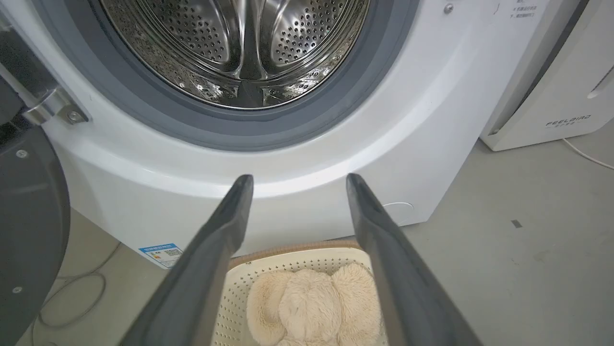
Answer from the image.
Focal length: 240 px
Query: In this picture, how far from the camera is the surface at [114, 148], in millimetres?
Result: approximately 289 millimetres
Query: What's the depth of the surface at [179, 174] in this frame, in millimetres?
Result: approximately 336 millimetres
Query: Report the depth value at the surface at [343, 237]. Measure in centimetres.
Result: approximately 53.9 centimetres
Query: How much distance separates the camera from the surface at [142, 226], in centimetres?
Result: approximately 38.4 centimetres
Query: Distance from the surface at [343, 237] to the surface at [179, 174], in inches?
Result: approximately 14.6 inches
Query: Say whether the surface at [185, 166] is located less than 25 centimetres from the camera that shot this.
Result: no
